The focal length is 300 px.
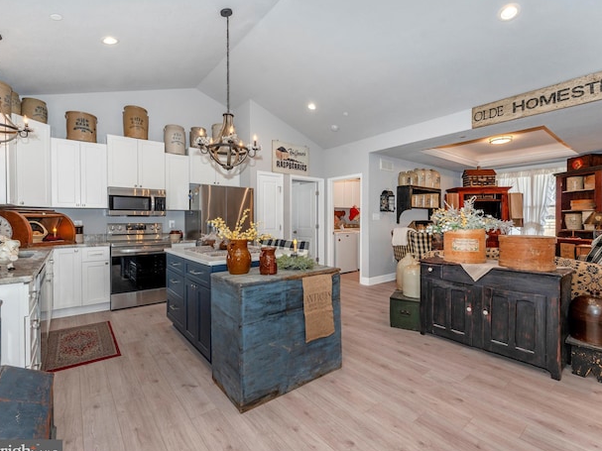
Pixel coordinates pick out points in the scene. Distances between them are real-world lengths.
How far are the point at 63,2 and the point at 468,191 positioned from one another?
7504 millimetres

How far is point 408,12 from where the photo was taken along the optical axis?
292 cm

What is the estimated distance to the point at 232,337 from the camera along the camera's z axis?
1986mm

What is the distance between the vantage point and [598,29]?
2.64 metres

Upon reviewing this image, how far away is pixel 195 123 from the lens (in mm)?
5430

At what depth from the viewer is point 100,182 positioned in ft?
13.9

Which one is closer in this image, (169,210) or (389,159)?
(169,210)

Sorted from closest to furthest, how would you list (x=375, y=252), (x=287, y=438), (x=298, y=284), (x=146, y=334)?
(x=287, y=438)
(x=298, y=284)
(x=146, y=334)
(x=375, y=252)

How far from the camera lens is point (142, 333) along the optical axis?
3.35 meters

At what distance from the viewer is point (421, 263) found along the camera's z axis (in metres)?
3.18

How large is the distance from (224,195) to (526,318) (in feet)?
13.6

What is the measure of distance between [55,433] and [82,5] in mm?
3097

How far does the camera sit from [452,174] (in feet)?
25.6

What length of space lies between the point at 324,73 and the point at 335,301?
3193 mm

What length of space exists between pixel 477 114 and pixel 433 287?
2.46 m

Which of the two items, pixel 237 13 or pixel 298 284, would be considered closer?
pixel 298 284

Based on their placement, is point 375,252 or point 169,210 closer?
point 169,210

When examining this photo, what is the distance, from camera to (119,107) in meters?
4.73

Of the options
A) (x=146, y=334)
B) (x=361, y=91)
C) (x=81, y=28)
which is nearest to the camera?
(x=81, y=28)

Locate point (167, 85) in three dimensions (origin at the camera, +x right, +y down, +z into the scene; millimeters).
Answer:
(-2183, -2281, 4907)

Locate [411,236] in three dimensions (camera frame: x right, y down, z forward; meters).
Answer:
(1.84, 0.18, 4.99)

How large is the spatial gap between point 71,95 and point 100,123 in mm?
489

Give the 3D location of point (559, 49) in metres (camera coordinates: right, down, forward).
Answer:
(2.51, -1.71, 2.89)
